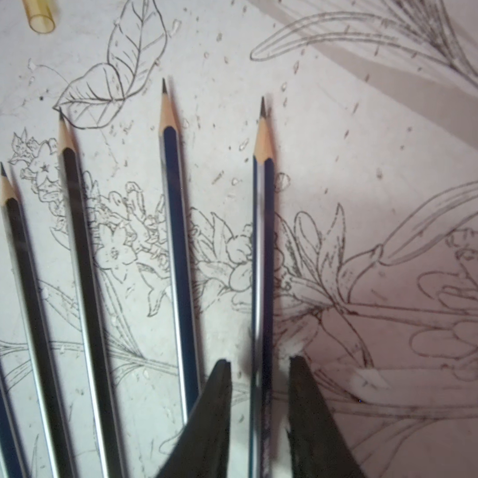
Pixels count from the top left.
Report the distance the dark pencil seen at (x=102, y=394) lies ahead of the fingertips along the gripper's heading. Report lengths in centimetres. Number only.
1.5
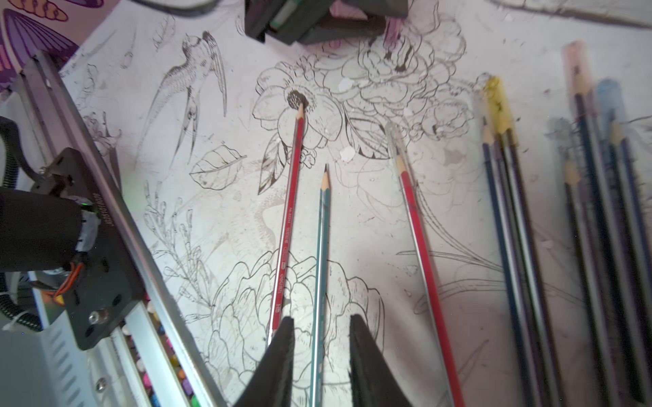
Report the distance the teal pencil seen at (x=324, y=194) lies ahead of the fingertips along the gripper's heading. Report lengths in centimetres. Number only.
9.1
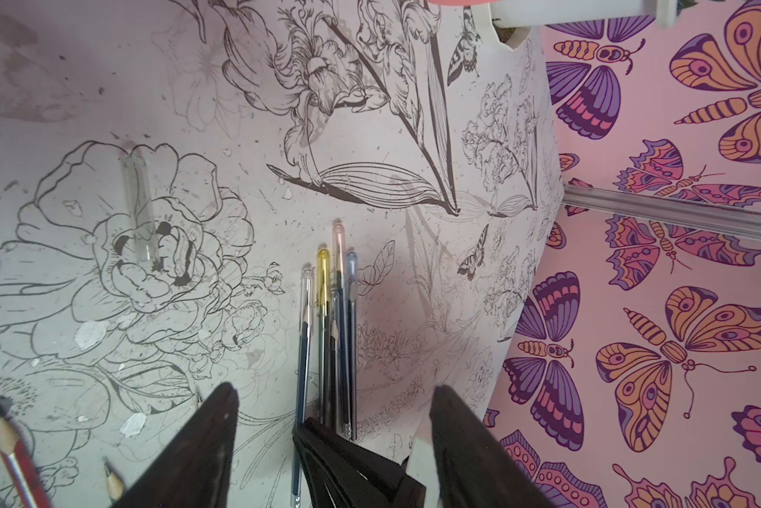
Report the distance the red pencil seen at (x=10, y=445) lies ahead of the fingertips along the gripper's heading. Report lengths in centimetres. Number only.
1.8
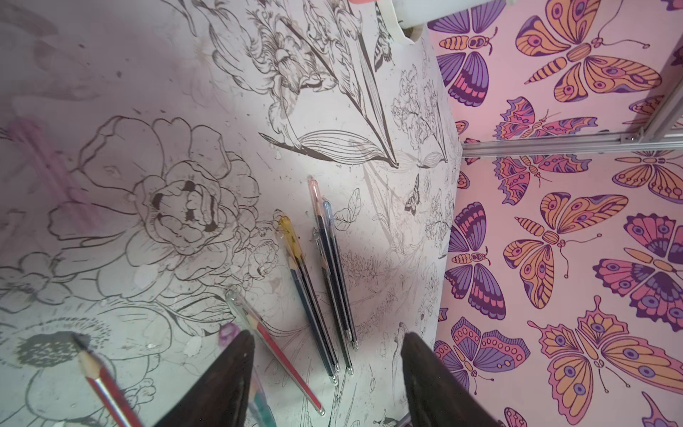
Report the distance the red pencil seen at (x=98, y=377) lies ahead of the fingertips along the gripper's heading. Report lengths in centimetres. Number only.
0.9
